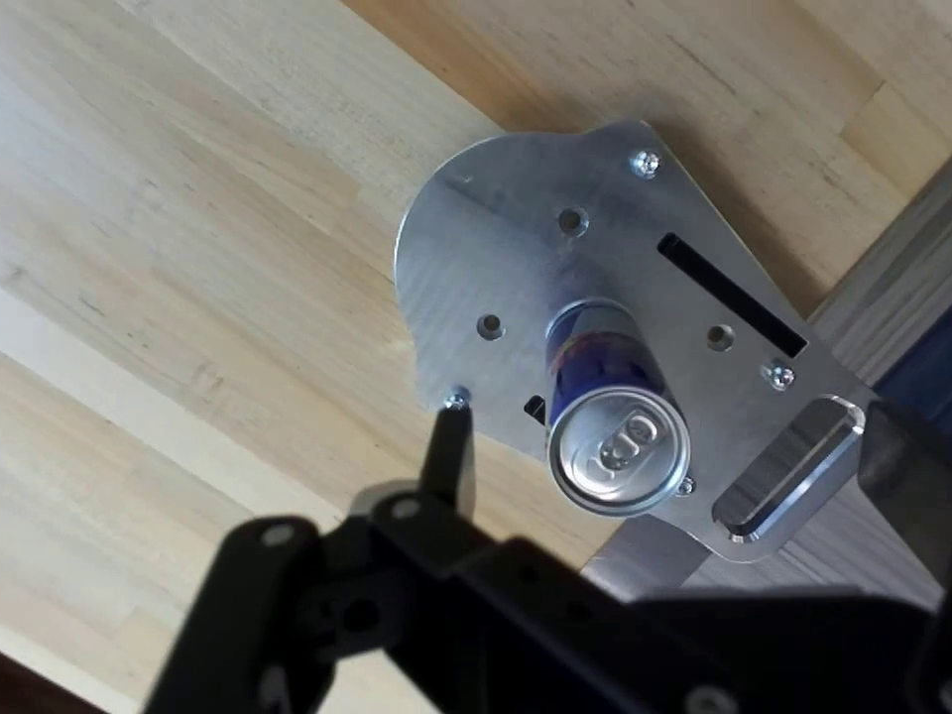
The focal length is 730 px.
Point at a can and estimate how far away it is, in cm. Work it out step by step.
Position in the image: (619, 442)
Edge pixels: (547, 409), (676, 408)
Size in pixels = sqrt((676 - 547)^2 + (409 - 408)^2) = 129 px
Real size ≈ 4.8 cm
Depth = focal length * real size / size in pixels = 730 * 4.8 / 129 = 27.2 cm
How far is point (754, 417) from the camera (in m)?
0.410
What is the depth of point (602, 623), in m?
0.084
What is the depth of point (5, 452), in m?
0.435
